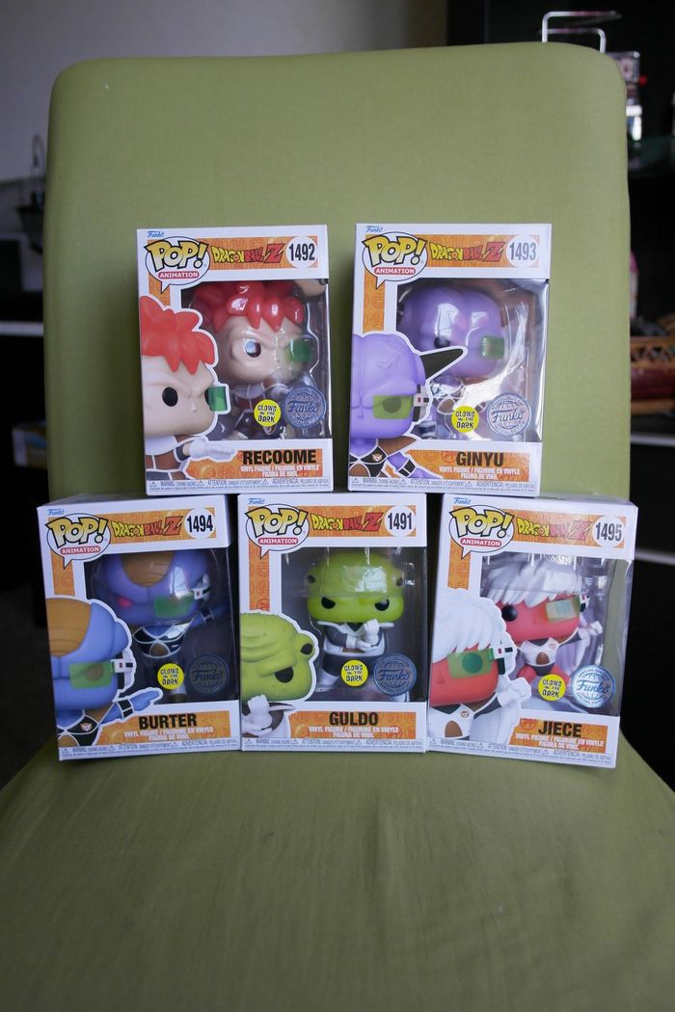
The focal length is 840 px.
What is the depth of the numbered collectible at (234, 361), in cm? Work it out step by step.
Edges: (234, 228), (234, 492)
Actual size ≈ 17.5 cm
Size in the image = 492 - 228 = 264 px
Distance = focal length · actual size / size in the image = 840 · 17.5 / 264 = 55.7 cm
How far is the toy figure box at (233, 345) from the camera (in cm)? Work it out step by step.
Edges: (233, 228), (233, 492)
Actual size ≈ 17.5 cm
Size in the image = 492 - 228 = 264 px
Distance = focal length · actual size / size in the image = 840 · 17.5 / 264 = 55.7 cm
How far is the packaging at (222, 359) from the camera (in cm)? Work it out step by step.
Edges: (236, 226), (236, 493)
Actual size ≈ 17.6 cm
Size in the image = 493 - 226 = 267 px
Distance = focal length · actual size / size in the image = 840 · 17.6 / 267 = 55.4 cm
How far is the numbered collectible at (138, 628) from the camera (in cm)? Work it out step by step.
Edges: (138, 499), (138, 755)
Actual size ≈ 17.2 cm
Size in the image = 755 - 499 = 256 px
Distance = focal length · actual size / size in the image = 840 · 17.2 / 256 = 56.4 cm
